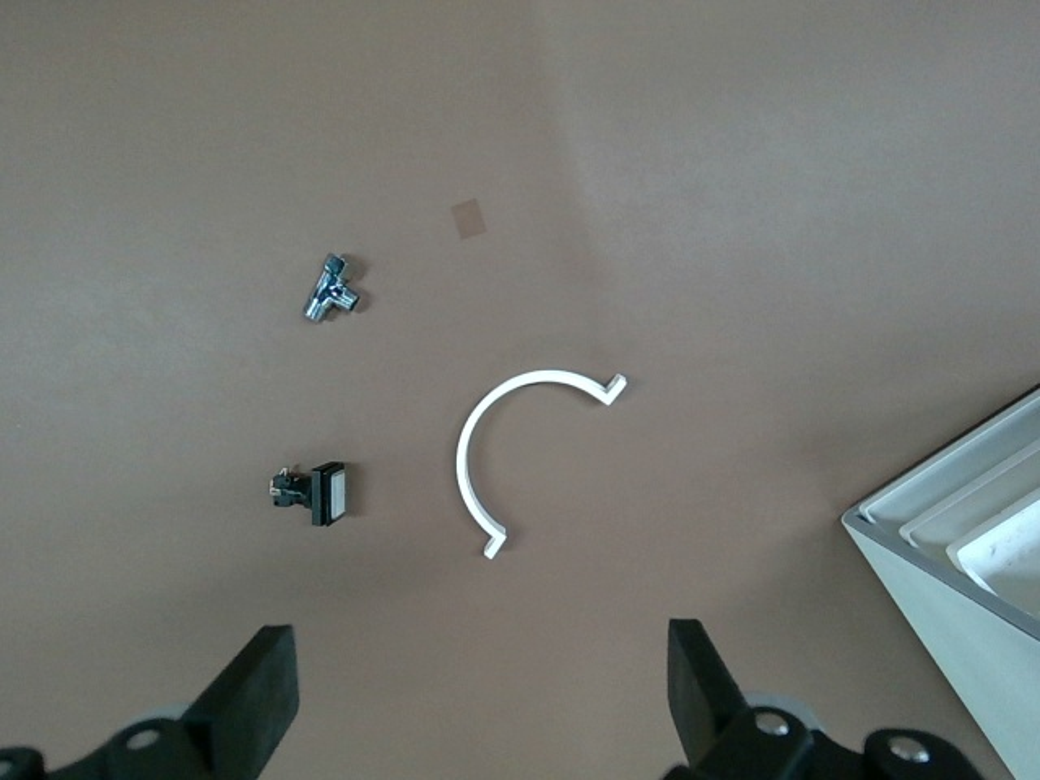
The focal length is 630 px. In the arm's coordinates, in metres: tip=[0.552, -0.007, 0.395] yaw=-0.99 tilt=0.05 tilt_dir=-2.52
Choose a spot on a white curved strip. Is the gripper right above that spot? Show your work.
White curved strip: pixel (608, 394)
Spot straight below the gripper: (513, 406)
Gap right in the image ~ 0.082 m
Gap up in the image ~ 0.012 m
Image right, in the arm's axes = (cos(yaw), sin(yaw)) = (cos(-0.99), sin(-0.99)) = (0.549, -0.836)
Image up, in the arm's axes = (-sin(yaw), cos(yaw)) = (0.836, 0.549)
Move = gap right * image right + gap up * image up = 0.082 * (0.549, -0.836) + 0.012 * (0.836, 0.549) = (0.055, -0.062) m
New position = tip + move = (0.552, -0.007) + (0.055, -0.062) = (0.607, -0.069) m
Distance to move = sqrt(0.055**2 + (-0.062)**2) = 0.083 m
Lined up (within 0.02 m)? 0.083 >= 0.02, so no
